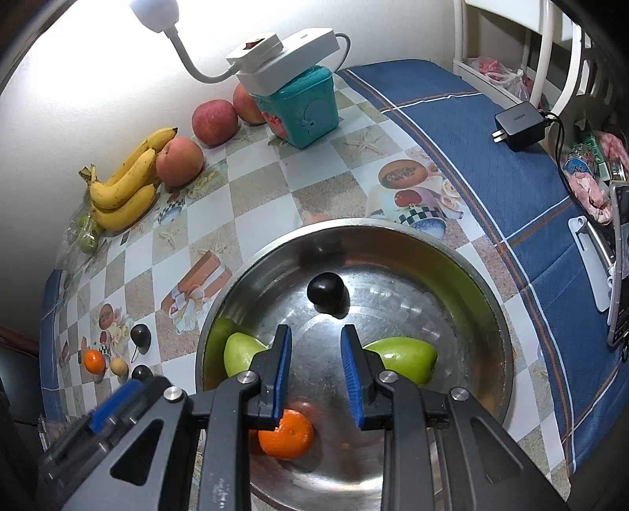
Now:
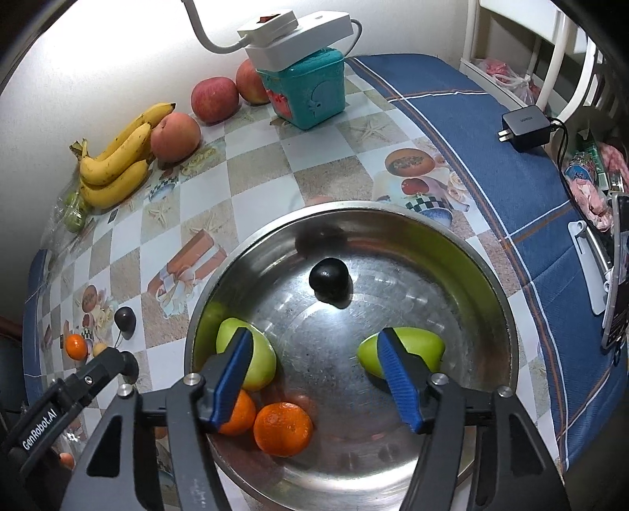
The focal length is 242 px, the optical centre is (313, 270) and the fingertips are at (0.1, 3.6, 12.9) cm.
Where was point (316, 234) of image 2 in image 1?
[314, 252]
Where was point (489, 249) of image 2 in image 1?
[484, 255]
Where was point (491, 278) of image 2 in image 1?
[481, 285]
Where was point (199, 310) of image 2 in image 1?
[208, 327]
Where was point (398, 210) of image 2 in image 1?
[387, 225]
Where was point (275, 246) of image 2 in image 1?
[274, 265]
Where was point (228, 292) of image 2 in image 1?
[233, 309]
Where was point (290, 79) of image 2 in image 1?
[282, 101]
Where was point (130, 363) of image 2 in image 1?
[147, 375]
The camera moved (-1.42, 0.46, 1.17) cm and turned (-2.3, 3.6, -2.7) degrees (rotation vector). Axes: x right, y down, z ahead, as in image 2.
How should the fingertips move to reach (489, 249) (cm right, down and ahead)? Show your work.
In image 1: (484, 255)
Lens distortion: too large to triangulate
Depth by eye ≈ 16.9 cm
Right of the camera ≈ 15.3 cm
Down from the camera ≈ -1.8 cm
Offset = (right, down, depth) - fingertips = (15.3, -1.8, 16.9) - (0.1, 3.6, 12.9) = (15.2, -5.4, 4.0) cm
Between the fingers? no
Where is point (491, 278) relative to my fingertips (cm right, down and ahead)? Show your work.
In image 1: (481, 285)
Lens distortion: too large to triangulate
Depth by eye ≈ 13.2 cm
Right of the camera ≈ 12.2 cm
Down from the camera ≈ 0.6 cm
Offset = (right, down, depth) - fingertips = (12.2, 0.6, 13.2) - (0.1, 3.6, 12.9) = (12.1, -3.0, 0.3) cm
Between the fingers? no
